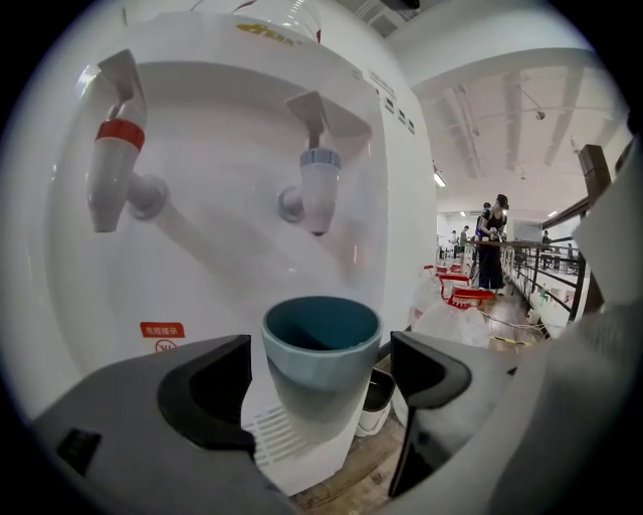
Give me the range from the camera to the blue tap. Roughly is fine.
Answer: 8 cm
